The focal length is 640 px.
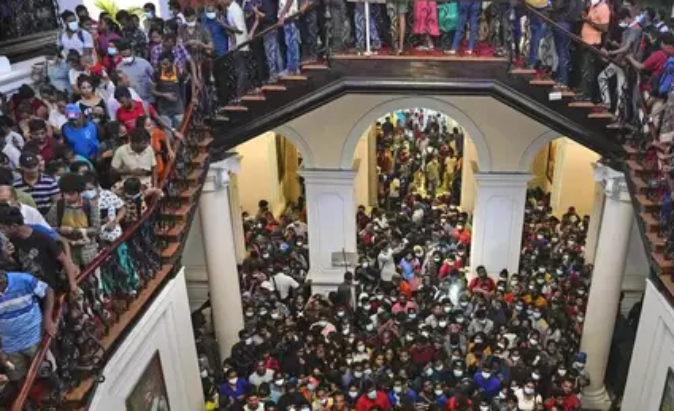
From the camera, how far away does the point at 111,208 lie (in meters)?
6.13

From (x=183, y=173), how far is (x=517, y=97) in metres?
4.65

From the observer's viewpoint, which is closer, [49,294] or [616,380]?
[49,294]

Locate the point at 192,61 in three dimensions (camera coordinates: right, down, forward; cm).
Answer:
(-184, -186, 867)

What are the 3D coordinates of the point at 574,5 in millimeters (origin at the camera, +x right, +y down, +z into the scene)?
(3357, -2819, 8949)

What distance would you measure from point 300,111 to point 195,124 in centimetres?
145

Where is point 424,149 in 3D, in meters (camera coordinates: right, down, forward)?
(2.29, -1.45, 16.77)

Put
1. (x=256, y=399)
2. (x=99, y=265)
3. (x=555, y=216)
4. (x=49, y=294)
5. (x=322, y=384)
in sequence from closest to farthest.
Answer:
(x=49, y=294) → (x=99, y=265) → (x=256, y=399) → (x=322, y=384) → (x=555, y=216)

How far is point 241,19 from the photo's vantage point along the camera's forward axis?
9.53m

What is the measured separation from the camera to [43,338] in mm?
4815

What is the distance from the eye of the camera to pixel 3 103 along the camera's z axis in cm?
773

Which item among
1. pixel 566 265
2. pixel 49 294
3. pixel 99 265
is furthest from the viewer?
pixel 566 265

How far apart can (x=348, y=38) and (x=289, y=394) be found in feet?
16.5

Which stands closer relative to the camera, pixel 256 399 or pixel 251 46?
pixel 256 399

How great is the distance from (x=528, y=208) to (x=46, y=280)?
37.8 feet

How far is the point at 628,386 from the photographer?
25.8 ft

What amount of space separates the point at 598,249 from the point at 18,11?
895 centimetres

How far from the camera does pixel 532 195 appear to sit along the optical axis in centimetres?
1569

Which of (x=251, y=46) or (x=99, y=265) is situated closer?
(x=99, y=265)

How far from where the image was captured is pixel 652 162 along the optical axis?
799 cm

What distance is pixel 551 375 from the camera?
8.82 m

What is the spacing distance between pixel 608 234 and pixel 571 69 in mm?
2517

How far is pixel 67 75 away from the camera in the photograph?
8407 mm
